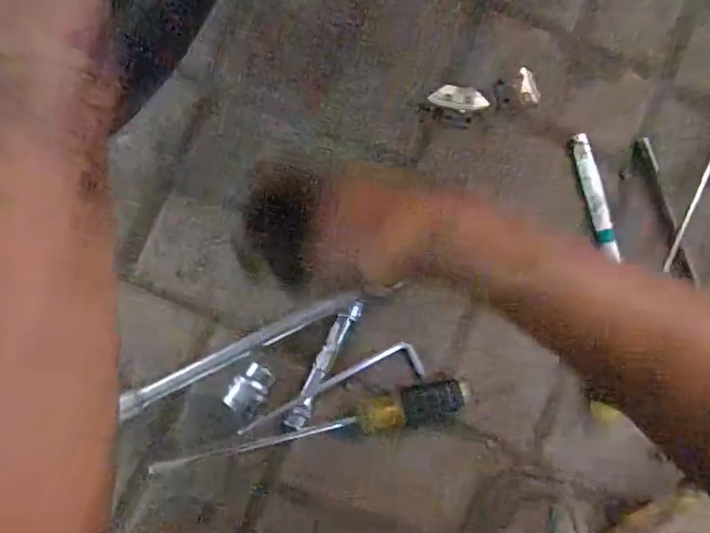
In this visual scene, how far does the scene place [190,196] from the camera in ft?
1.672

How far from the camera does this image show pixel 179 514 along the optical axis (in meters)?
0.454

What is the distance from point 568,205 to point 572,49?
172mm

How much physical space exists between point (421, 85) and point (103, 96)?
396mm

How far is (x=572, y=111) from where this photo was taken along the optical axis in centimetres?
55.5

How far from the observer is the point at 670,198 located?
0.546m

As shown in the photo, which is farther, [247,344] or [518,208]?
[518,208]

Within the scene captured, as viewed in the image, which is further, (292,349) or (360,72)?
(360,72)

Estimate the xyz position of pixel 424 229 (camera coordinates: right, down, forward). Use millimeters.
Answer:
(71, -37, 528)

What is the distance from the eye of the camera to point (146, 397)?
0.455 meters

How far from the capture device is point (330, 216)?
52.8 centimetres

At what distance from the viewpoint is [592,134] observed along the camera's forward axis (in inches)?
21.71

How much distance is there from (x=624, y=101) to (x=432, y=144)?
0.700 feet

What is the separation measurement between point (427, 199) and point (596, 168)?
0.177m

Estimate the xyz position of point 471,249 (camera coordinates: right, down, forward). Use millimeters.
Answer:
(117, -17, 525)

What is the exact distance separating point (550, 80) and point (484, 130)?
94mm

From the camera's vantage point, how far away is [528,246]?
1.766 ft

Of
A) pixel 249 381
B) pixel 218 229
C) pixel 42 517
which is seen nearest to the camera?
pixel 42 517

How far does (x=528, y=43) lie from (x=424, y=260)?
10.14 inches

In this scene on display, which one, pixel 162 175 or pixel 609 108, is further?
pixel 609 108

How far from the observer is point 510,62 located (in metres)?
0.548

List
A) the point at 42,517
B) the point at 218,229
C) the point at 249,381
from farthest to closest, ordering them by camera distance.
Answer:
the point at 218,229 → the point at 249,381 → the point at 42,517

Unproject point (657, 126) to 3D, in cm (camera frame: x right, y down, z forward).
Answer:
(31.9, -14.7, 55.0)
